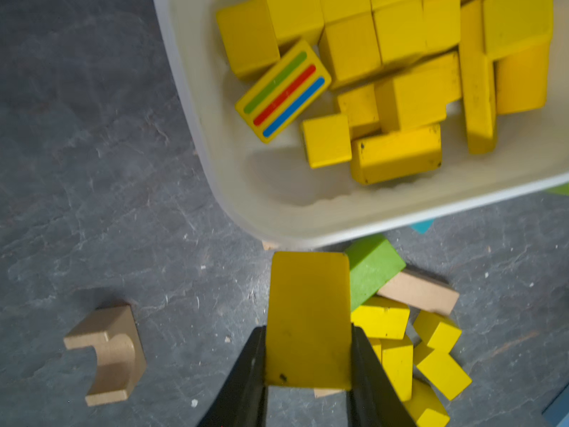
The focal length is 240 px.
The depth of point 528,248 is 20 cm.
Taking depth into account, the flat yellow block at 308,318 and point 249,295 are 13 cm apart.
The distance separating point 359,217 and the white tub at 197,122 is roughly 10 cm.
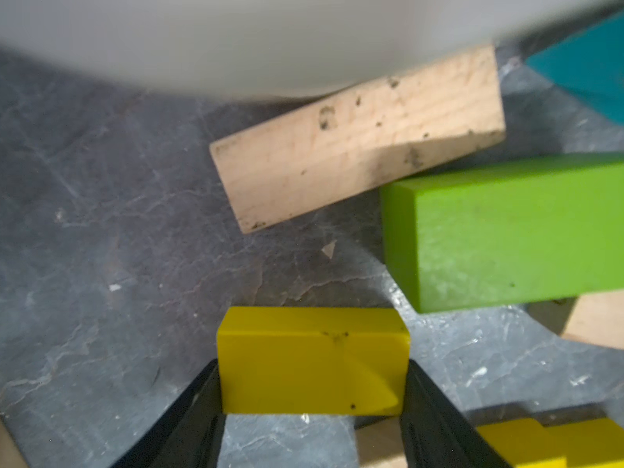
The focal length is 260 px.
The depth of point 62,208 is 8 cm.
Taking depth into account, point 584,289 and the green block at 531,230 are 2 cm apart.
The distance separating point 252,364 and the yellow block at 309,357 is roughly 2 cm.
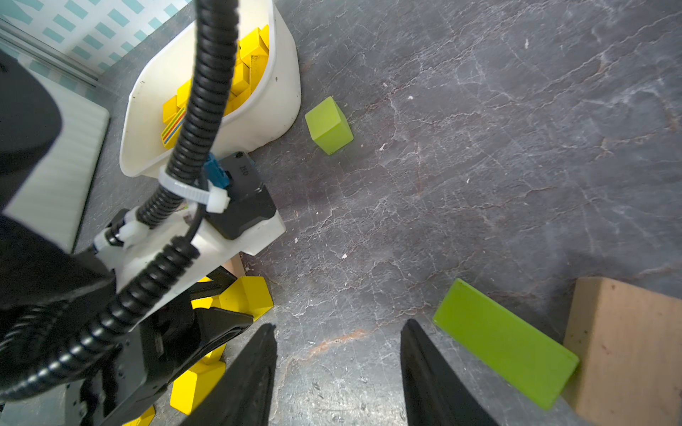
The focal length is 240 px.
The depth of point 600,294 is 11 cm.
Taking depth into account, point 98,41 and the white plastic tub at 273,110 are 70 cm apart.
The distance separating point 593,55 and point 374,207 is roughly 18 cm.
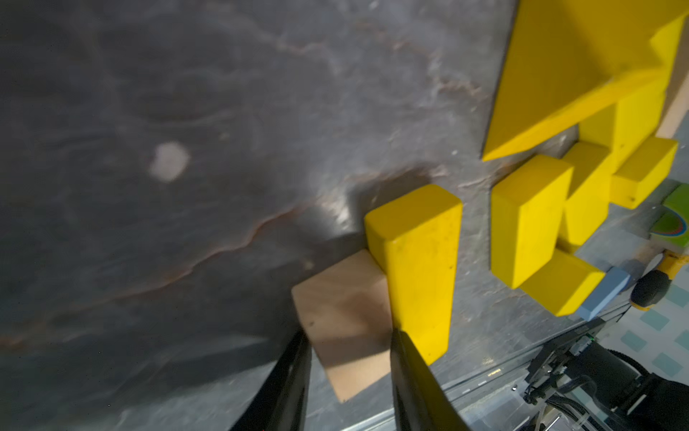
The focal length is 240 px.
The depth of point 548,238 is 12 cm.
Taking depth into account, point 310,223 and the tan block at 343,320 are 3 cm apart.
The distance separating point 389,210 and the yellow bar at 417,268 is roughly 2 cm.
